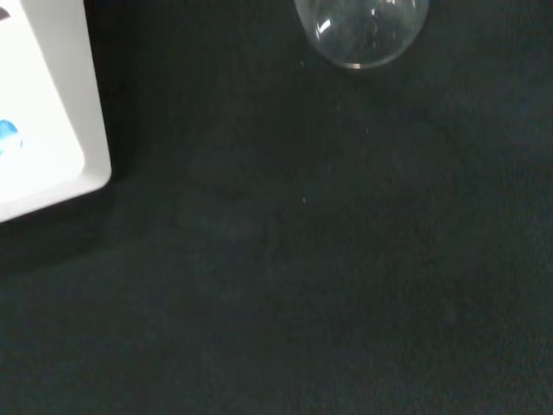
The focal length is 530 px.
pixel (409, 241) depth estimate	19 cm
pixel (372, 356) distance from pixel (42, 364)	13 cm
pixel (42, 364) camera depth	21 cm
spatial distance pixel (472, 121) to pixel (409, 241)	5 cm
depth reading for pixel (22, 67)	19 cm
